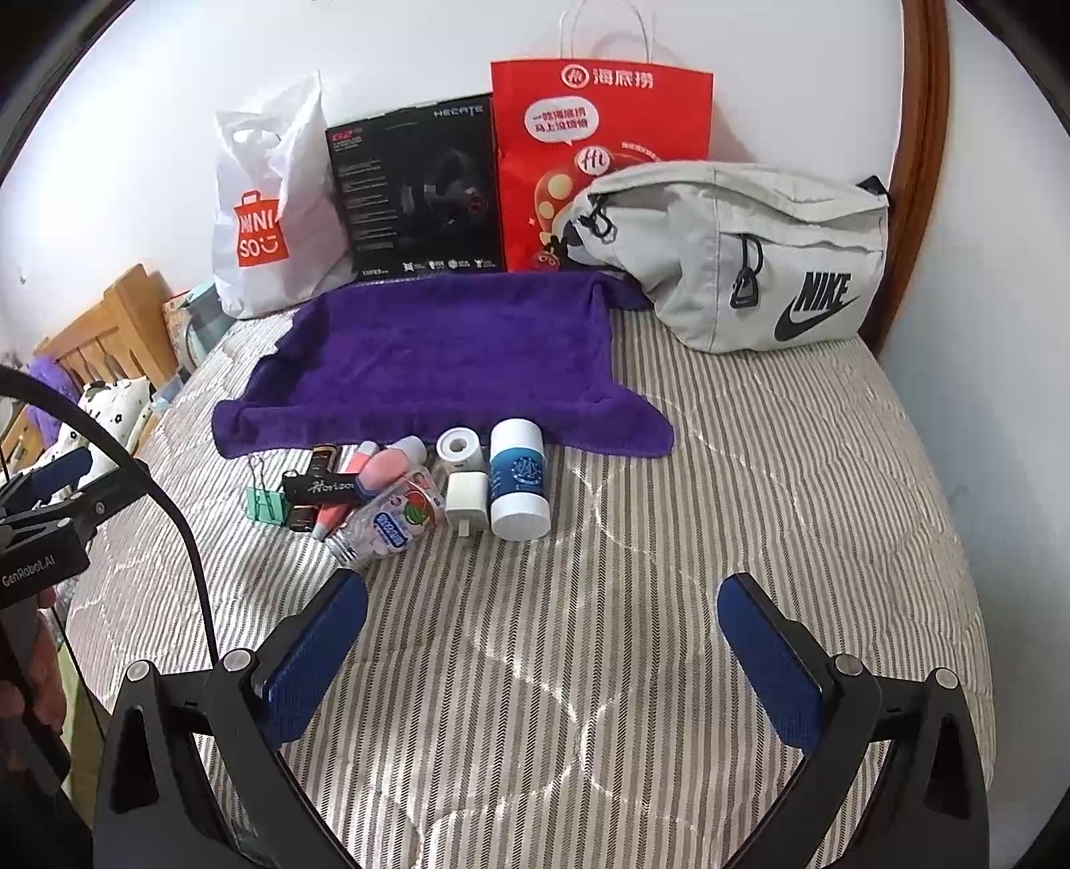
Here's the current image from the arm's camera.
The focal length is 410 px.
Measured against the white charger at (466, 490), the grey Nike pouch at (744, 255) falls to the right in the image.
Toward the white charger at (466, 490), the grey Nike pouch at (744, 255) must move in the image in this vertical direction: down.
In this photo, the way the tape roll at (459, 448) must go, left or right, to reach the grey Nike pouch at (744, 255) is right.
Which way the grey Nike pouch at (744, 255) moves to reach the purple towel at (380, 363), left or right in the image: left.
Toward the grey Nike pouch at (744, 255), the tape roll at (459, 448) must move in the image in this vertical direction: up.
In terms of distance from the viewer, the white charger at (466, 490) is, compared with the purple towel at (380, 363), closer.
